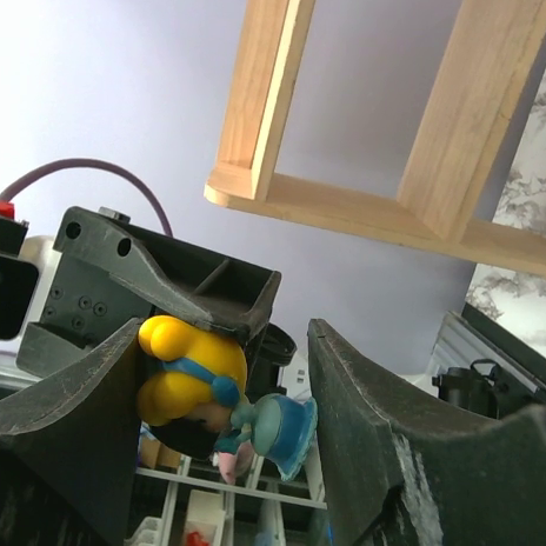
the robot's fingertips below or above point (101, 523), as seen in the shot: Above.
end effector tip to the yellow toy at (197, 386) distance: 1.3 in.
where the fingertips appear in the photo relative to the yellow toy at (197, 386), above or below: Above.
